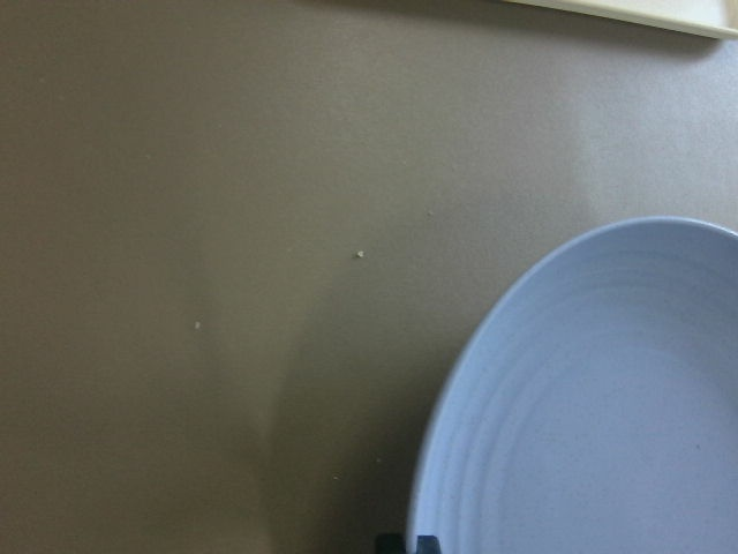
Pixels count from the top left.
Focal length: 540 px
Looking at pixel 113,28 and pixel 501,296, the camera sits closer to pixel 113,28.
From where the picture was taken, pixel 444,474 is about 0.186 m away.
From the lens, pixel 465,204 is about 0.225 m away.
